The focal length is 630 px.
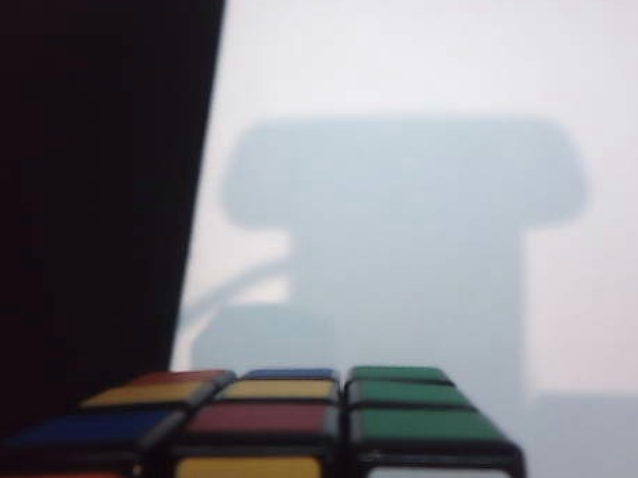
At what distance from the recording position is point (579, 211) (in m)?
0.149

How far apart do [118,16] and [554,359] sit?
0.441 ft

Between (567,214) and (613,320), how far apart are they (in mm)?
27

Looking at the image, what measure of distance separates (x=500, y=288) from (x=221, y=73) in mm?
86

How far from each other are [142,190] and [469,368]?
8.8cm

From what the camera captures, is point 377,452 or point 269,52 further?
point 269,52

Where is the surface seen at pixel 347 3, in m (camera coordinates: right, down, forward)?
(0.007, -0.059, 0.158)

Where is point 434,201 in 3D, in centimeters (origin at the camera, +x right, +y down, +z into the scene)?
(2.8, -0.9, 15.2)

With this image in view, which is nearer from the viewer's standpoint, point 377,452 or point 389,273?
point 377,452

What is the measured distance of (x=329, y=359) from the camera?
0.151 m

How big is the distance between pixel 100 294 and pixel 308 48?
0.257 feet

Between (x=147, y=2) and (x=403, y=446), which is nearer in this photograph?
(x=403, y=446)

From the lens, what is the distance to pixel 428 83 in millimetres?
154

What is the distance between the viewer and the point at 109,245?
155 millimetres

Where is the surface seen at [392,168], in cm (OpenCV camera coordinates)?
(1.8, -1.7, 15.3)

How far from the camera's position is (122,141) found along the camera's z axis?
0.157 meters

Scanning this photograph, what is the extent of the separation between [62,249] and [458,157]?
0.098 m

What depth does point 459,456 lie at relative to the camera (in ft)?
0.237

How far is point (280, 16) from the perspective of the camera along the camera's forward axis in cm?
15.9

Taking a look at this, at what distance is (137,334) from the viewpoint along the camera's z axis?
0.152 metres

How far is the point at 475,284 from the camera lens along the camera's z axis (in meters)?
0.150
